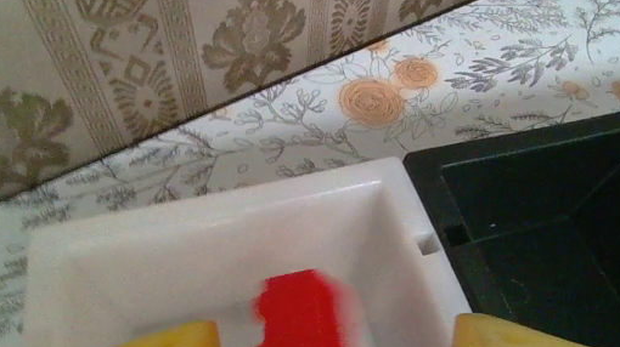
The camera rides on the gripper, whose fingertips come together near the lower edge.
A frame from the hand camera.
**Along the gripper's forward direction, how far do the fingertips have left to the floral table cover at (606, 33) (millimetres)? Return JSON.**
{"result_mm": 289}

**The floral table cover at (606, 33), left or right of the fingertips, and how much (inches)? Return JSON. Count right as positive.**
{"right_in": 8.0}

